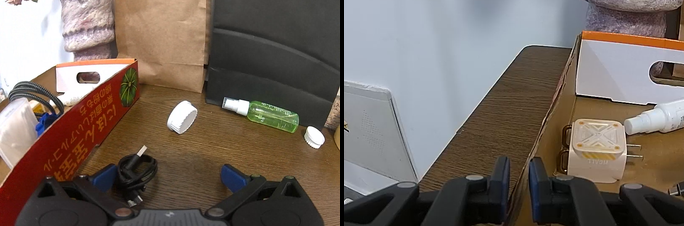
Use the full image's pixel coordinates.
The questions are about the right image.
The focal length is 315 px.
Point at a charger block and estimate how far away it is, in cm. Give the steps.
Position in the image: (599, 157)
Opposite edges: (568, 149), (626, 153)
Apparent size = √((626 - 568)² + (153 - 149)²) = 58 px
Real size ≈ 4.3 cm
Depth = focal length · real size / apparent size = 315 · 4.3 / 58 = 23.4 cm
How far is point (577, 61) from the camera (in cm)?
31.7
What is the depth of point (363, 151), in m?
0.869
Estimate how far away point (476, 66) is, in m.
0.580
